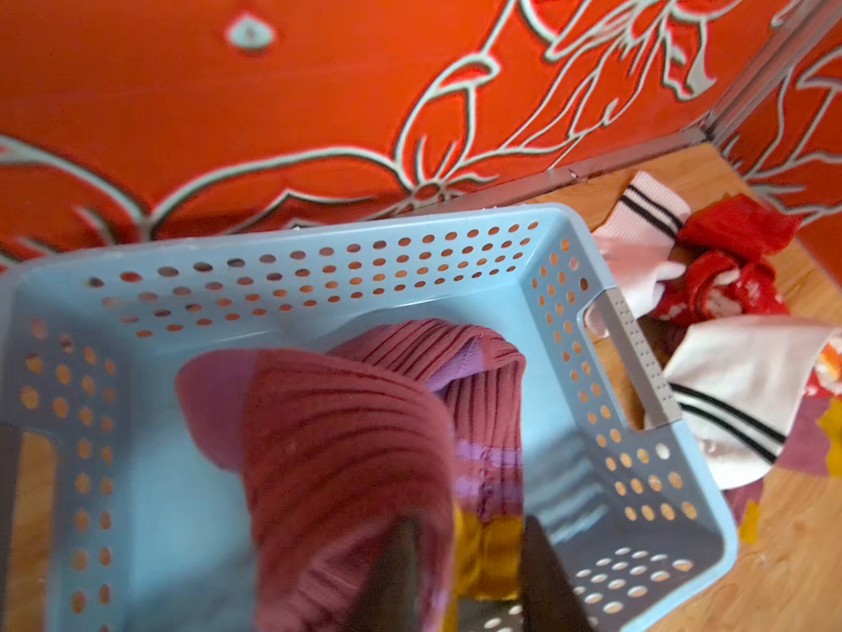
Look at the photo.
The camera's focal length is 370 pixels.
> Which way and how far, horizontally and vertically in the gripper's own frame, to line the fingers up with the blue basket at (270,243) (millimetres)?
Left 98 millimetres, then up 36 millimetres
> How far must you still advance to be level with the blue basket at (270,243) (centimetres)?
Around 13 centimetres
